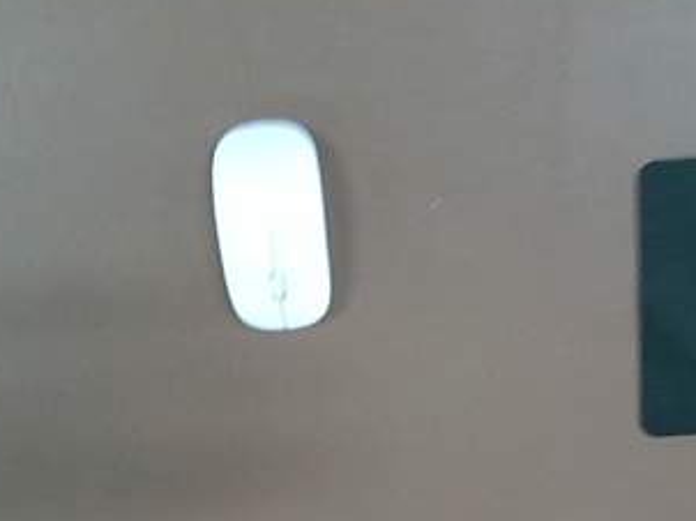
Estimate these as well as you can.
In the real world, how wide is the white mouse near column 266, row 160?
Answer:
2.3 inches.
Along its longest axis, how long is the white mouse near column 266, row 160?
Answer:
4.5 inches.
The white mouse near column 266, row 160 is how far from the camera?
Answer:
19.1 inches.
